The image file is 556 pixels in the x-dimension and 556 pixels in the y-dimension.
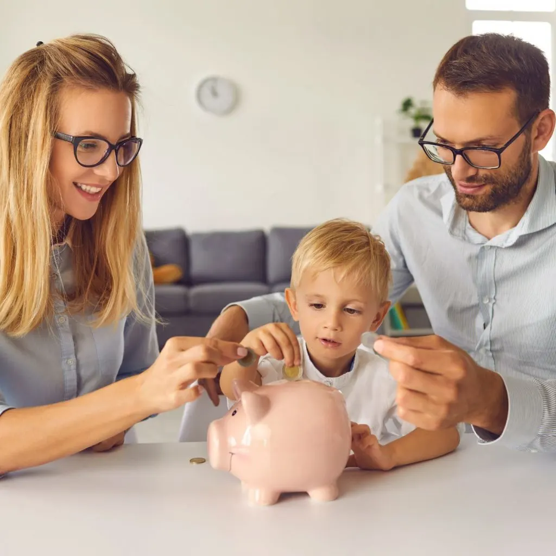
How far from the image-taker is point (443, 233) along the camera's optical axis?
171 cm

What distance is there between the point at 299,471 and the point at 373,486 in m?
0.16

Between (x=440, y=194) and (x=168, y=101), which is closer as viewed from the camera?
(x=440, y=194)

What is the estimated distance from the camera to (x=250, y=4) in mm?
5996

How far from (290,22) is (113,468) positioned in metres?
5.69

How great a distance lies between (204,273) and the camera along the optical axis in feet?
18.1

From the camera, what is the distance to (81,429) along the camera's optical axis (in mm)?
1004

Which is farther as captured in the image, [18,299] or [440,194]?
[440,194]

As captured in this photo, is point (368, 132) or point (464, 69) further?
point (368, 132)

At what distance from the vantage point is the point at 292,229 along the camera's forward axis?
5598 mm

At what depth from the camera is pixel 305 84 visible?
616cm

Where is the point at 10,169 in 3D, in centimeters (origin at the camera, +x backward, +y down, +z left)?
(-120, -20, 50)

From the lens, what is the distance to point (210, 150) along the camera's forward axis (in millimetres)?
6070

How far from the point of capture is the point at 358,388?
1306mm

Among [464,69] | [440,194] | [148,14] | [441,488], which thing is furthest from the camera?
[148,14]

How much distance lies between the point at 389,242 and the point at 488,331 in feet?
1.26

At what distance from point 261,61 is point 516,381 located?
553cm

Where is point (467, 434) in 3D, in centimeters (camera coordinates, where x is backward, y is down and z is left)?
(-127, 31, -37)

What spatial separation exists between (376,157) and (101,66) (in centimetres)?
522

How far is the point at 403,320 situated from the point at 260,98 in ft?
8.09

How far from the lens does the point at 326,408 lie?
92cm

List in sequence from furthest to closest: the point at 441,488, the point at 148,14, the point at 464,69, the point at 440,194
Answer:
1. the point at 148,14
2. the point at 440,194
3. the point at 464,69
4. the point at 441,488

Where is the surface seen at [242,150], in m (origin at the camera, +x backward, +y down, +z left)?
(-6.11, -1.20, 0.33)
